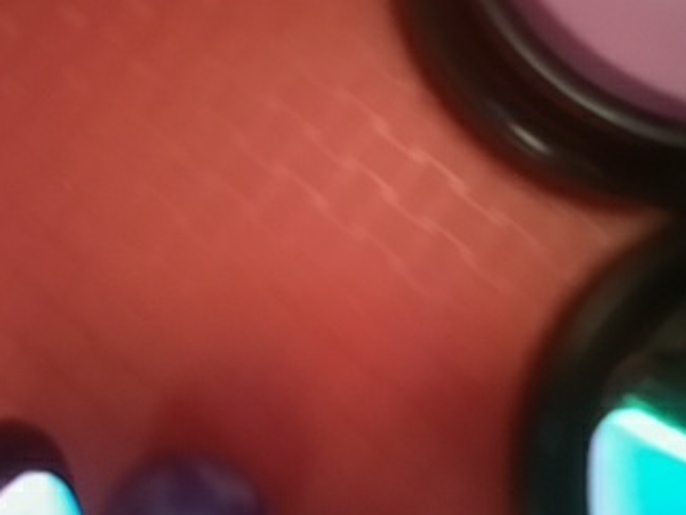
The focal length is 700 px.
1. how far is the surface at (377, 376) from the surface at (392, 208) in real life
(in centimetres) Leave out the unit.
2.7
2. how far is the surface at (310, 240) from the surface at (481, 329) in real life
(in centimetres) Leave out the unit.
3.1
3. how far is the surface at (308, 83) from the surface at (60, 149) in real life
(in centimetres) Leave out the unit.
4.3
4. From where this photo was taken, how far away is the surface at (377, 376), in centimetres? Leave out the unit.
11.4
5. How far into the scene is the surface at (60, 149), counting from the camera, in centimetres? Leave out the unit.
11.5
